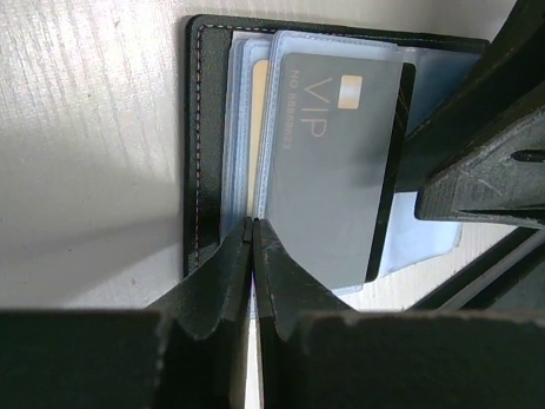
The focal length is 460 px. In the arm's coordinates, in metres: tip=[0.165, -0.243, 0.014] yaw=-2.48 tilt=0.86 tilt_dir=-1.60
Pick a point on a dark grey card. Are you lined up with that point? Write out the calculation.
Dark grey card: pixel (338, 101)
Where the gripper would land if it went straight down: (236, 221)
Offset right in the picture: about 0.029 m
Offset up in the picture: about 0.039 m
Picture right, in the arm's axes = (cos(yaw), sin(yaw)) = (cos(-2.48), sin(-2.48)) = (-0.789, -0.614)
Picture up, in the arm's axes = (-sin(yaw), cos(yaw)) = (0.614, -0.789)
Move = offset right * picture right + offset up * picture up = 0.029 * (-0.789, -0.614) + 0.039 * (0.614, -0.789) = (0.001, -0.049) m
Goal = tip + move = (0.165, -0.243) + (0.001, -0.049) = (0.166, -0.292) m
Length of the move = sqrt(0.001^2 + (-0.049)^2) = 0.049 m
Lined up (within 0.02 m)? 0.049 >= 0.02, so no
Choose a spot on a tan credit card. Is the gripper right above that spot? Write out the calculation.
Tan credit card: pixel (261, 66)
Where the gripper would land if it went straight down: (236, 221)
Offset right in the picture: about 0.002 m
Offset up in the picture: about 0.051 m
Picture right, in the arm's axes = (cos(yaw), sin(yaw)) = (cos(-2.48), sin(-2.48)) = (-0.789, -0.614)
Picture up, in the arm's axes = (-sin(yaw), cos(yaw)) = (0.614, -0.789)
Move = offset right * picture right + offset up * picture up = 0.002 * (-0.789, -0.614) + 0.051 * (0.614, -0.789) = (0.030, -0.041) m
Goal = tip + move = (0.165, -0.243) + (0.030, -0.041) = (0.195, -0.284) m
Length of the move = sqrt(0.030^2 + (-0.041)^2) = 0.051 m
Lined up (within 0.02 m)? 0.051 >= 0.02, so no
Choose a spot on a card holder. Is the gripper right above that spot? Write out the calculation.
Card holder: pixel (210, 32)
Where the gripper would land if it went straight down: (236, 221)
Offset right in the picture: about -0.012 m
Offset up in the picture: about 0.060 m
Picture right, in the arm's axes = (cos(yaw), sin(yaw)) = (cos(-2.48), sin(-2.48)) = (-0.789, -0.614)
Picture up, in the arm's axes = (-sin(yaw), cos(yaw)) = (0.614, -0.789)
Move = offset right * picture right + offset up * picture up = -0.012 * (-0.789, -0.614) + 0.060 * (0.614, -0.789) = (0.046, -0.040) m
Goal = tip + move = (0.165, -0.243) + (0.046, -0.040) = (0.211, -0.283) m
Length of the move = sqrt(0.046^2 + (-0.040)^2) = 0.061 m
Lined up (within 0.02 m)? 0.061 >= 0.02, so no
